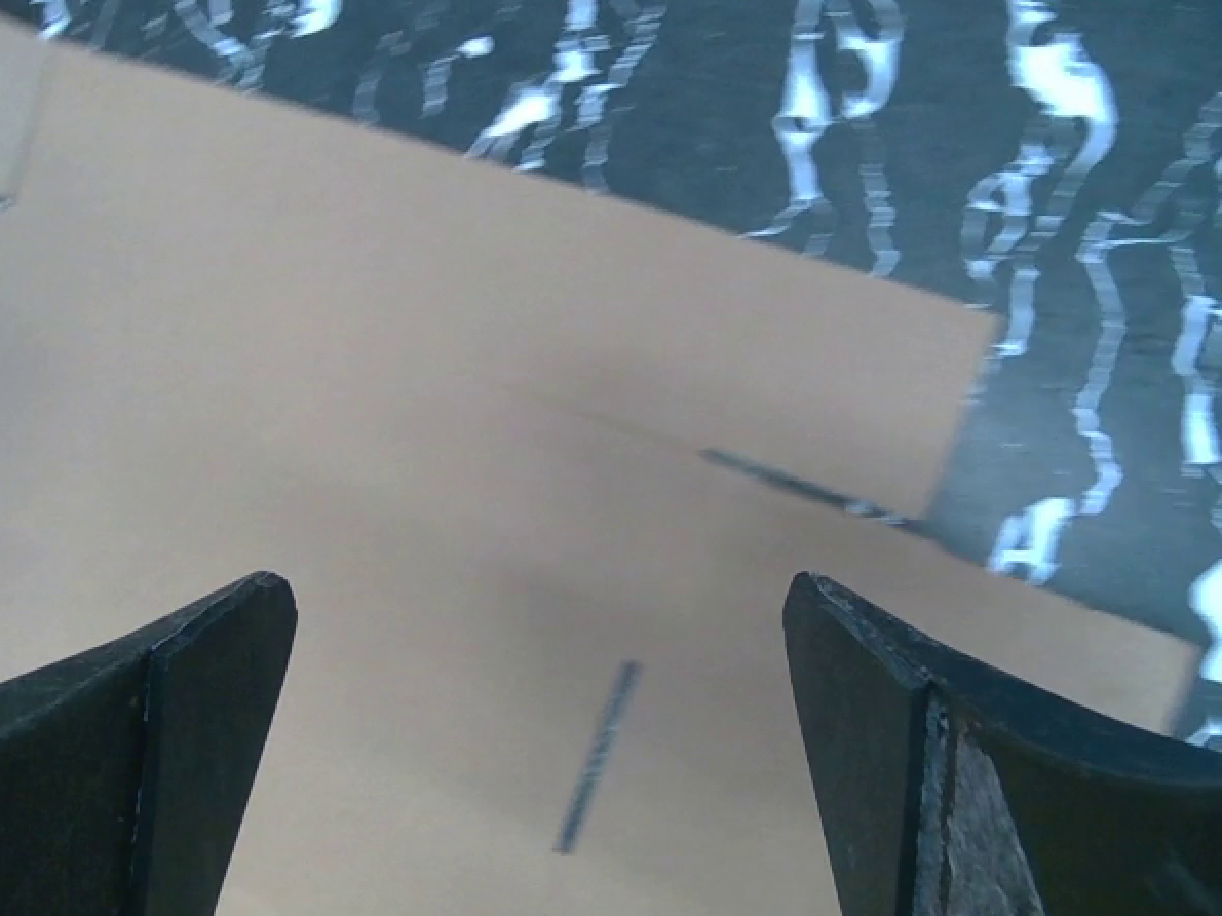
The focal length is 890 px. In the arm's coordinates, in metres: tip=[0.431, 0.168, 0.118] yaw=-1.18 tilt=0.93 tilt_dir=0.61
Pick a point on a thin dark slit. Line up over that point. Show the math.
Thin dark slit: pixel (629, 668)
Going straight down, the gripper lands at: (652, 560)
Offset right in the image: about -0.007 m
Offset up in the image: about -0.031 m
Image right, in the arm's axes = (cos(yaw), sin(yaw)) = (cos(-1.18), sin(-1.18)) = (0.381, -0.925)
Image up, in the arm's axes = (-sin(yaw), cos(yaw)) = (0.925, 0.381)
Move = offset right * image right + offset up * image up = -0.007 * (0.381, -0.925) + (-0.031) * (0.925, 0.381) = (-0.031, -0.005) m
Target = tip + move = (0.431, 0.168) + (-0.031, -0.005) = (0.400, 0.163) m
Length of the move = sqrt((-0.031)^2 + (-0.005)^2) = 0.031 m
Already lined up (within 0.02 m)? 0.031 >= 0.02, so no
